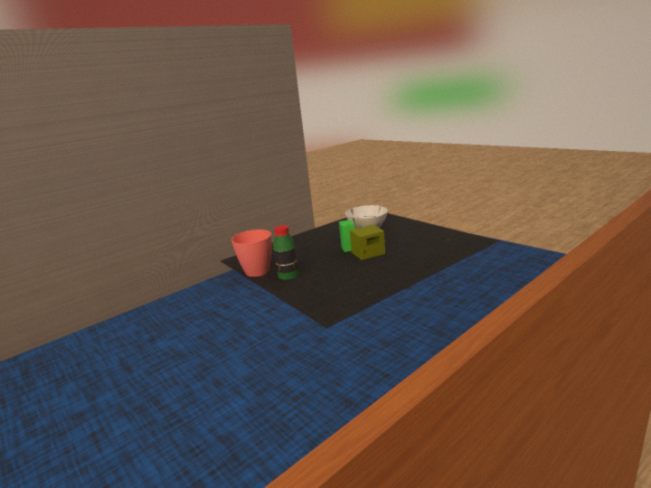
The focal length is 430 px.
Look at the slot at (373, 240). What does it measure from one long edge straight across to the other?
16 millimetres
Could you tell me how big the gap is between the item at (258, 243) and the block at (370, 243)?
183 millimetres
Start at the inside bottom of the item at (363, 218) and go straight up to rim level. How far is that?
50 millimetres
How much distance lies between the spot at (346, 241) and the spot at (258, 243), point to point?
222 millimetres
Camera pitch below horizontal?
21°
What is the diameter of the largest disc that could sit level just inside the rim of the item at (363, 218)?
106 millimetres
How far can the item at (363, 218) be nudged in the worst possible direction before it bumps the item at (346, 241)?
44 millimetres
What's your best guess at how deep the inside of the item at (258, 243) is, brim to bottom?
82 millimetres
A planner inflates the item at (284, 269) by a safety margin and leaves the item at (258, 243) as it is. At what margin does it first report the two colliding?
15 millimetres
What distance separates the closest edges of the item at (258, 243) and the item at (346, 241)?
168 millimetres
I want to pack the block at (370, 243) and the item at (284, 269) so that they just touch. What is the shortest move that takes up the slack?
146 millimetres
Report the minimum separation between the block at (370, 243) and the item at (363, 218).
55 millimetres
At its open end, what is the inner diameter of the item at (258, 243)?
84 millimetres
